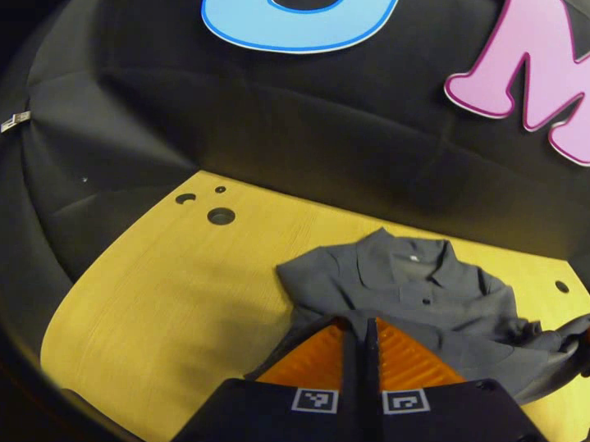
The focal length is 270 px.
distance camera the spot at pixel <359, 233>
20.2 in
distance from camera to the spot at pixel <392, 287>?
15.7 in
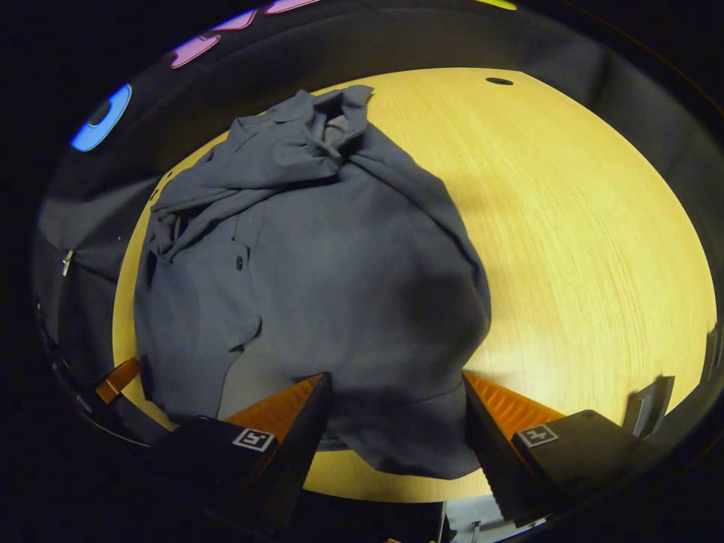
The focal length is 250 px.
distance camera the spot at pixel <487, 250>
6.1 in
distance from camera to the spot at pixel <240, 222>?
9.5 in
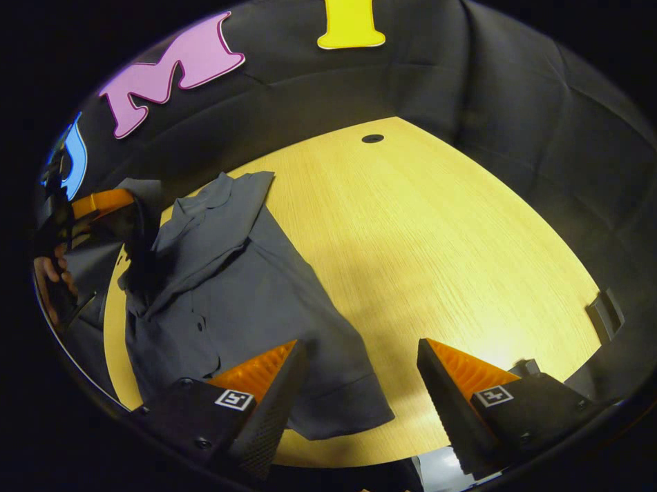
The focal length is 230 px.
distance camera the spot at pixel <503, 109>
13.2 in
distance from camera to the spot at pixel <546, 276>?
6.7 in
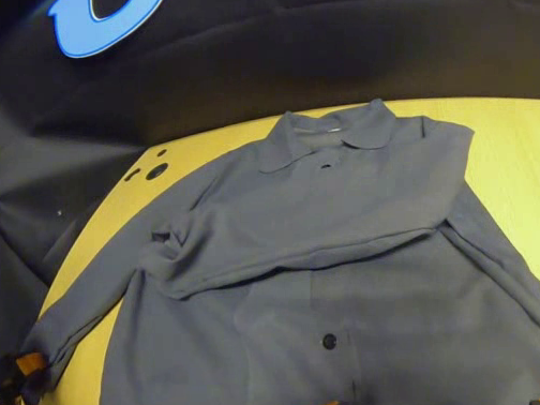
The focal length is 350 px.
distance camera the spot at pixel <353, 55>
20.6 in
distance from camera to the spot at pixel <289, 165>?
20.0 in
